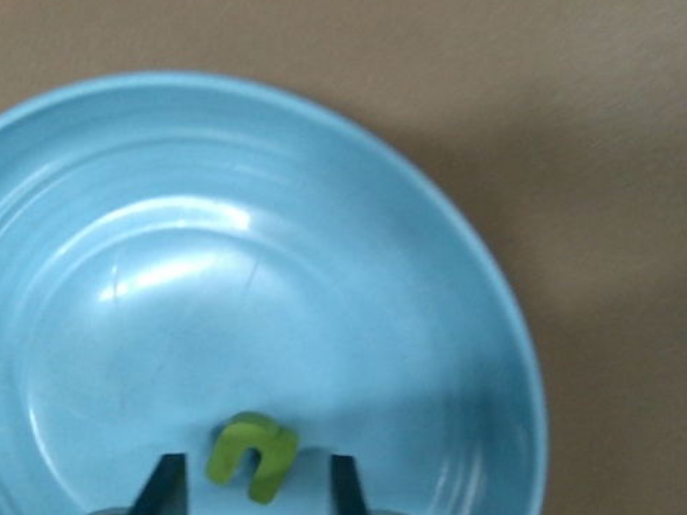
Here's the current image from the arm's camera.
### Is the separation between the blue plate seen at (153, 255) and the tool tip below 4 centimeters? Return a boolean.
false

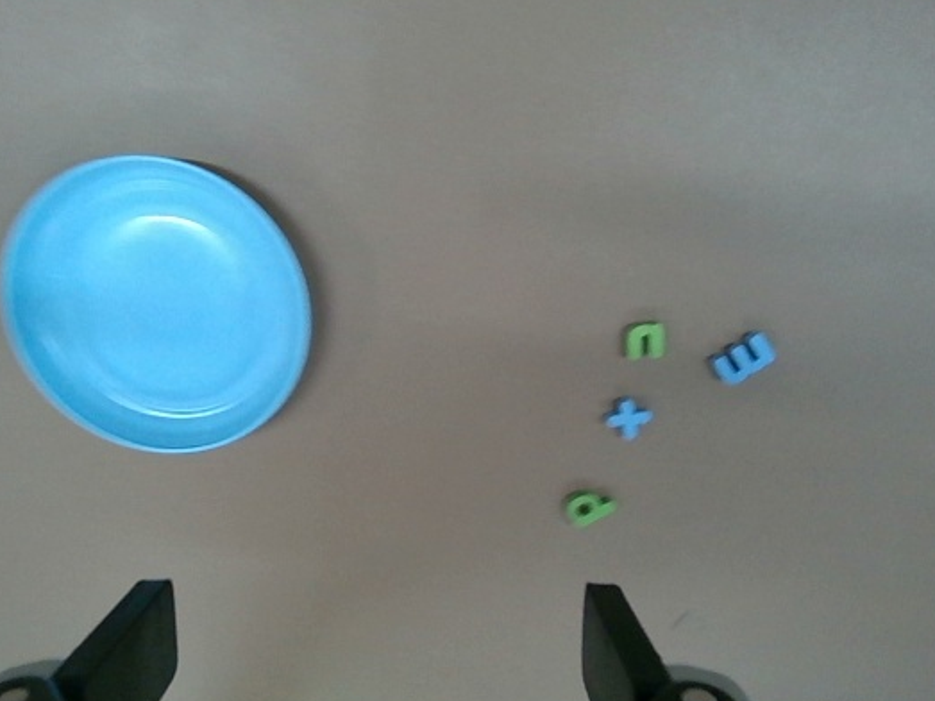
### Is the separation between the blue plate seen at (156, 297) and the tool tip below 70 centimeters? Return a boolean.
true

